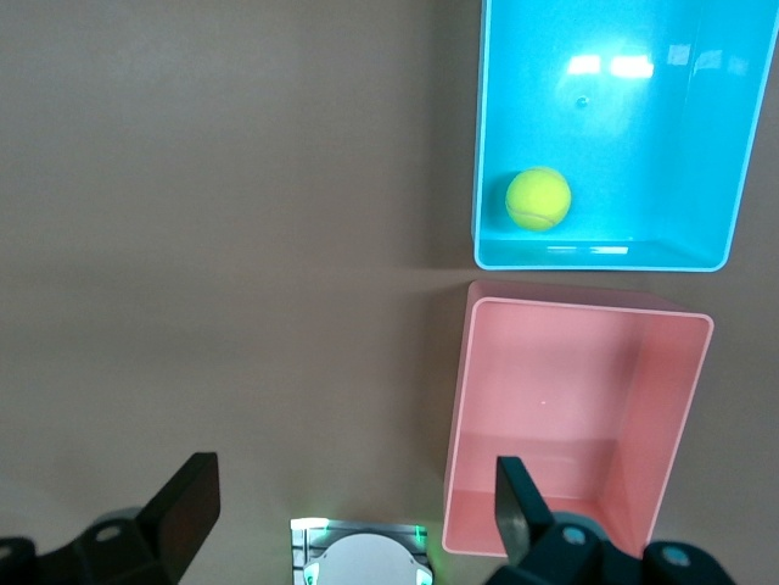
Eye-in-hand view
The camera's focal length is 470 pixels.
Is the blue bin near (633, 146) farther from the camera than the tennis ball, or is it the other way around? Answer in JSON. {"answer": "blue bin"}
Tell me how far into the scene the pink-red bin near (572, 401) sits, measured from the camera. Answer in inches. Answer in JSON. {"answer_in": 23}
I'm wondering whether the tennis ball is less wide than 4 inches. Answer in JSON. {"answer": true}
